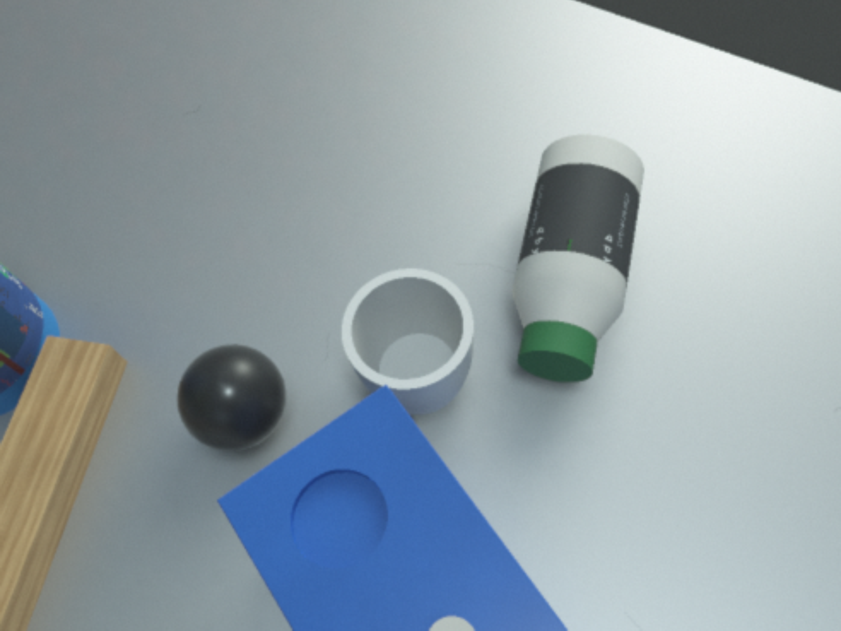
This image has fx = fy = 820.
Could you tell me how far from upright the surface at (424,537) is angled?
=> 90 degrees
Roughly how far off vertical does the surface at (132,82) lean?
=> 90 degrees
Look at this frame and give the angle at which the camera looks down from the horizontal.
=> 64 degrees
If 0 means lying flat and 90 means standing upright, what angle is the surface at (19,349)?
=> 90 degrees
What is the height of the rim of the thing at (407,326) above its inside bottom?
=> 4 centimeters
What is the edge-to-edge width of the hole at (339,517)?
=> 3 centimeters
